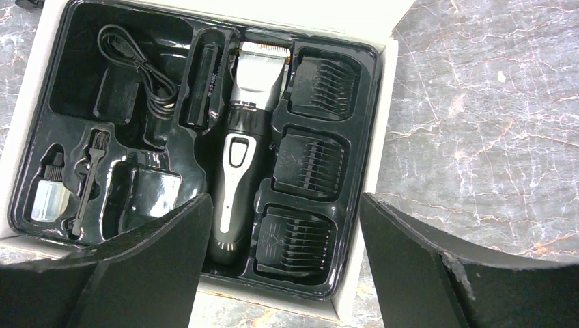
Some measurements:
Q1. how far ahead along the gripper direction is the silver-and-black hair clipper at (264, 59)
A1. 13.7 centimeters.

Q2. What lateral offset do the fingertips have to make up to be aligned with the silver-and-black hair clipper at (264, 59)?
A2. 1.8 centimeters to the left, approximately.

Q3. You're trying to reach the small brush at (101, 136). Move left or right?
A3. Easy: left.

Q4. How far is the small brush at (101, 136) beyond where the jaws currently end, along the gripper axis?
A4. Still 8.0 centimeters.

